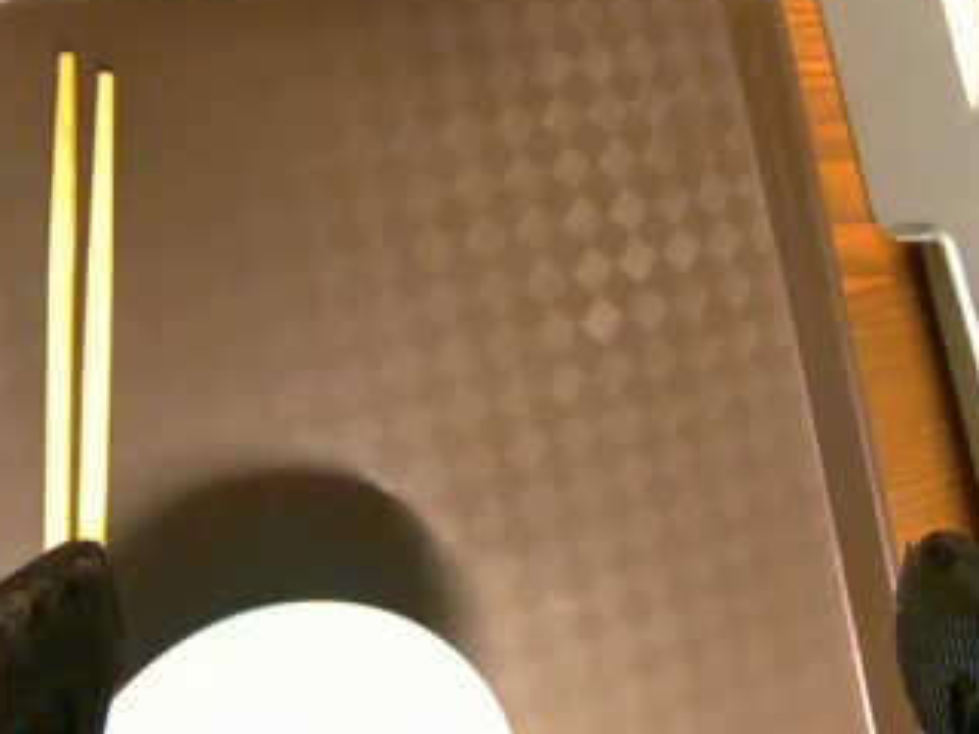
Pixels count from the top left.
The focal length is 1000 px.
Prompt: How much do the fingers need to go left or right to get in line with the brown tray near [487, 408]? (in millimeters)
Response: 7 mm to the left

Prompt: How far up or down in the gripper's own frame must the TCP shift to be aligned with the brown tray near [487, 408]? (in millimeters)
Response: 120 mm down

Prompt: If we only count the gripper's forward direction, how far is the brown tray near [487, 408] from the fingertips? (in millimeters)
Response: 194 mm

